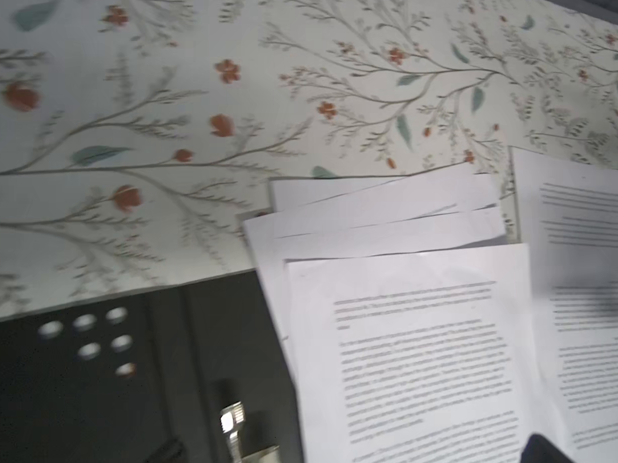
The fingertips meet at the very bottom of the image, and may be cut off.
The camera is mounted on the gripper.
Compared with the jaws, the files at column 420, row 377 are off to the right.
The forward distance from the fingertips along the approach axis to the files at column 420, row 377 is five inches.
